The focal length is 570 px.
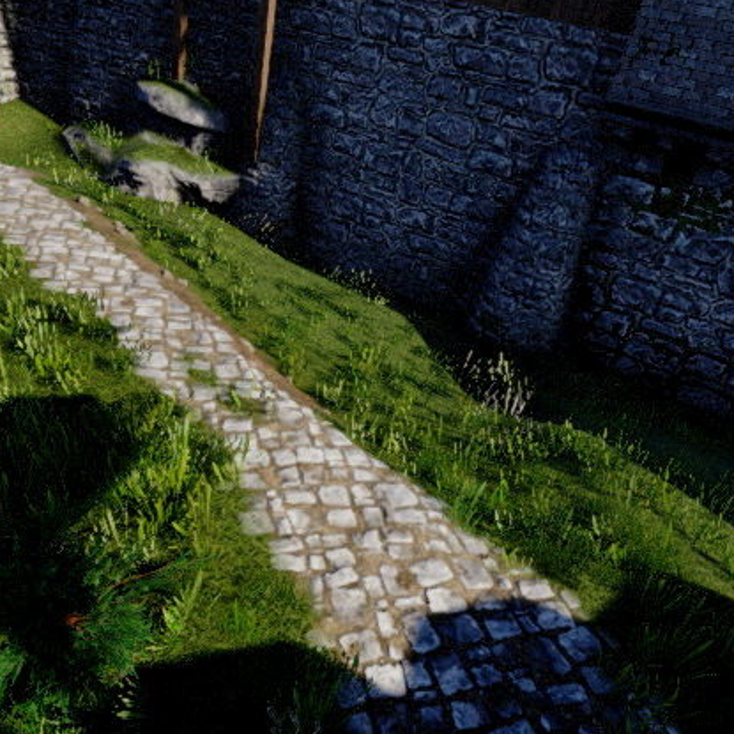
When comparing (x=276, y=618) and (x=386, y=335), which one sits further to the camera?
(x=386, y=335)

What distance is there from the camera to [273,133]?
1609 cm

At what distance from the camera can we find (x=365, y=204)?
16.7 m

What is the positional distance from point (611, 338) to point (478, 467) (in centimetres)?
872

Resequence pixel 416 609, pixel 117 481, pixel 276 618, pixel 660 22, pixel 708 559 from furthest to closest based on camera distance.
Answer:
pixel 660 22, pixel 708 559, pixel 117 481, pixel 416 609, pixel 276 618

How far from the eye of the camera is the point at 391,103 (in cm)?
1504

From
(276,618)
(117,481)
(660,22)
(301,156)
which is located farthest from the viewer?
(301,156)

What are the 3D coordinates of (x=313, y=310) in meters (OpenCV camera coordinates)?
(-1.19, -1.28, 12.47)

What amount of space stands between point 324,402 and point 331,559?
12.6ft

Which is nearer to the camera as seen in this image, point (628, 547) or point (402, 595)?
point (402, 595)

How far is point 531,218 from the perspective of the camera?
1392 centimetres

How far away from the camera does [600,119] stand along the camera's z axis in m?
12.7

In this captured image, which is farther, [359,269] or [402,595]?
[359,269]

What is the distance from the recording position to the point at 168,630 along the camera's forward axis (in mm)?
4889

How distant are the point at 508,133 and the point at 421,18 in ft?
11.9

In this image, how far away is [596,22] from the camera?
40.0ft

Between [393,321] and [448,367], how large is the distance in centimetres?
267

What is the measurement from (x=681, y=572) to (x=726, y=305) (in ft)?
30.2

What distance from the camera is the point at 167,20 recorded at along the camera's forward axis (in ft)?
52.3

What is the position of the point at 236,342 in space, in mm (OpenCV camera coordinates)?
(-2118, -416, 9047)

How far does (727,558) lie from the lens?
724 centimetres

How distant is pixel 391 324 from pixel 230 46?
32.2 feet

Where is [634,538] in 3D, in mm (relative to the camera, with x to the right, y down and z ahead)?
(3121, 1990, 6885)
